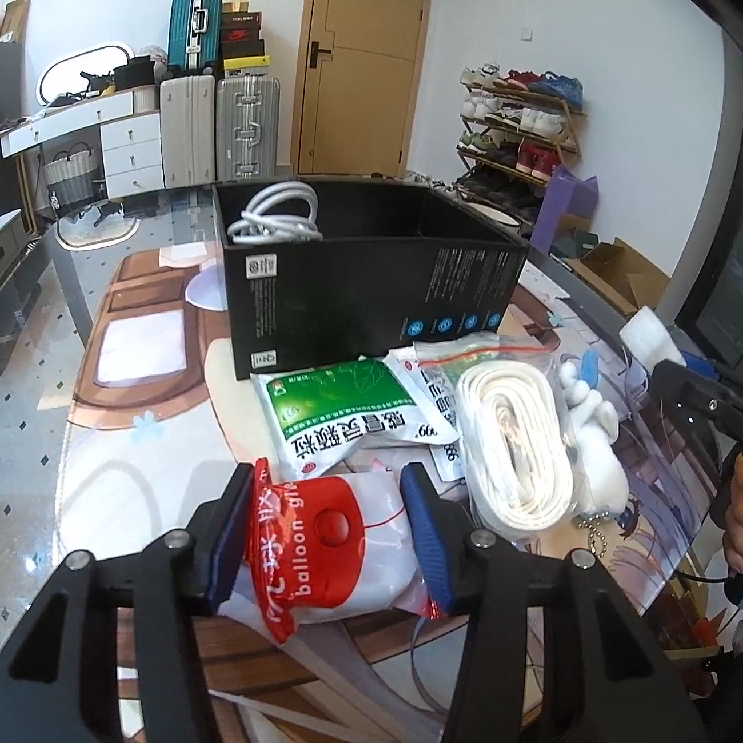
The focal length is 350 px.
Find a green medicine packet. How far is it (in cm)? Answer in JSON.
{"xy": [346, 412], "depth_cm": 15.5}
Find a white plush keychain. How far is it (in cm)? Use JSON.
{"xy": [597, 452], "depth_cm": 13.9}
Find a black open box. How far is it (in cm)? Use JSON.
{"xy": [368, 292], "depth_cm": 16.6}
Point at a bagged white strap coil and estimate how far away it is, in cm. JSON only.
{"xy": [511, 446], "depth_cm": 13.1}
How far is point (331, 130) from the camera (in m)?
2.055
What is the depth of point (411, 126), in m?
2.155
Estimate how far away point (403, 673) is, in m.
0.088
